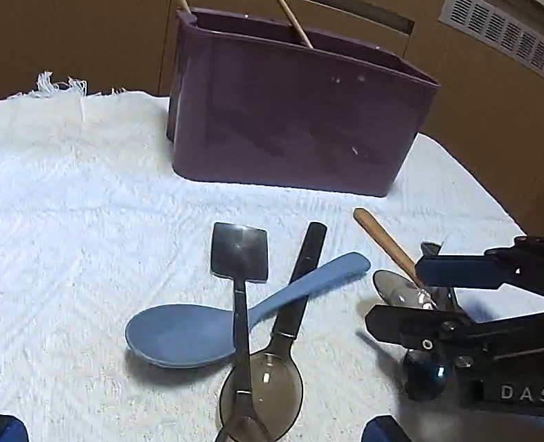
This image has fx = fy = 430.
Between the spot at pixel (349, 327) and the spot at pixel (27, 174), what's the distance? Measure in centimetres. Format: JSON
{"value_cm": 22.2}
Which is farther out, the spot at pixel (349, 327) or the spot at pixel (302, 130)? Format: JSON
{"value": "spot at pixel (302, 130)"}
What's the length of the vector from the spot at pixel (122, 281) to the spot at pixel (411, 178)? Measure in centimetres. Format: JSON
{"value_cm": 29.9}
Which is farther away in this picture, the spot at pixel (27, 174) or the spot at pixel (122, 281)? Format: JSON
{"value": "spot at pixel (27, 174)"}
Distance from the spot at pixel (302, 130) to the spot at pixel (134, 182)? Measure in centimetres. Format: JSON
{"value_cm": 11.7}
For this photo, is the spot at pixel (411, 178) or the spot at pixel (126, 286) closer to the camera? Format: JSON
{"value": "spot at pixel (126, 286)"}
